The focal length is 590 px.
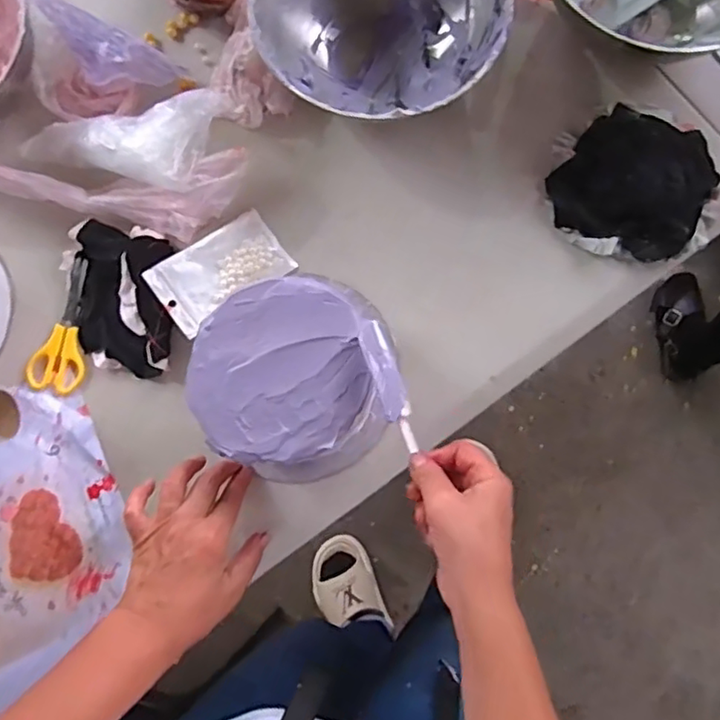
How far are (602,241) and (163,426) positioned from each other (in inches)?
18.39

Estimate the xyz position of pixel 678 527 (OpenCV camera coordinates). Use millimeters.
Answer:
(693, 358, 1287)

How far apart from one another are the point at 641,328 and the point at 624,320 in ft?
0.133

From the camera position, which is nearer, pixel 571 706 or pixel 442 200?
pixel 442 200

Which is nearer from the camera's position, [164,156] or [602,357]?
[164,156]

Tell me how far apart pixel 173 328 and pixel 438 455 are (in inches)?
11.60

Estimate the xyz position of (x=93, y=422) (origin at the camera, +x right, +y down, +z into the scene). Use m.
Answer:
(-0.260, 0.058, 0.602)

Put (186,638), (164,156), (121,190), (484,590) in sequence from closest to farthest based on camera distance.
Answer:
1. (484,590)
2. (186,638)
3. (164,156)
4. (121,190)

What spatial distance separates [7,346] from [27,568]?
8.40 inches

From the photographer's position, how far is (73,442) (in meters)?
0.604

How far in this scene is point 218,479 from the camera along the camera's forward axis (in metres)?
0.554

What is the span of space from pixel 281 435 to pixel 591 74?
1.629 ft

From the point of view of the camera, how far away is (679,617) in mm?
1284

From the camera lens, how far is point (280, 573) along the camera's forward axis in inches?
50.38

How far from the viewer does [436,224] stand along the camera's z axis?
23.58 inches

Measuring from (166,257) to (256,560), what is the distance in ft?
0.977

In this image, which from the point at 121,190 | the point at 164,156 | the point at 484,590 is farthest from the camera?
the point at 121,190

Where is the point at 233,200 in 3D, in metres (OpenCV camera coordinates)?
(-0.131, -0.168, 0.602)

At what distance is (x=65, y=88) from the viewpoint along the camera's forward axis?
2.091 feet

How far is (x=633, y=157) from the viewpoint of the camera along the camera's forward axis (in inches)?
22.31

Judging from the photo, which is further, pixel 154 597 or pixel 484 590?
pixel 154 597

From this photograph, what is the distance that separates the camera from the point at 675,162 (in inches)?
22.41

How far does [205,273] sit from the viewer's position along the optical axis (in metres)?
0.590
